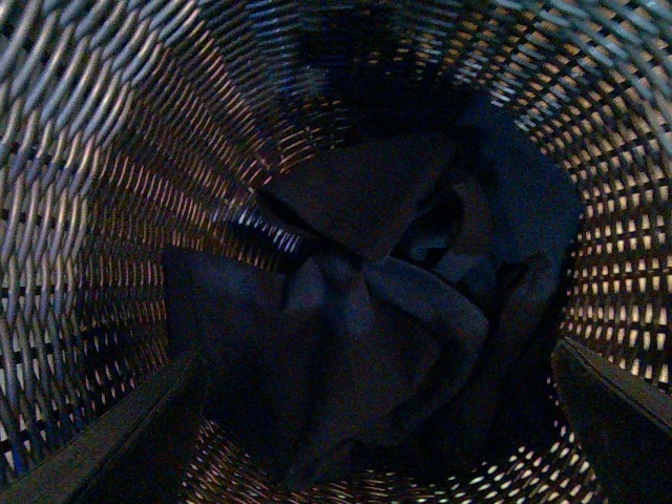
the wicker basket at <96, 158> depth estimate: 22.3 cm
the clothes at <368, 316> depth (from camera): 27.3 cm
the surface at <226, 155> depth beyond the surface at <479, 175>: 5.2 cm
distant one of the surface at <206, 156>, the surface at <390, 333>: the surface at <206, 156>
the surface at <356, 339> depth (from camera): 27.0 cm
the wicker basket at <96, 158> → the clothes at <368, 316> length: 18.3 cm
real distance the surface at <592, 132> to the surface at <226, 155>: 26.2 cm
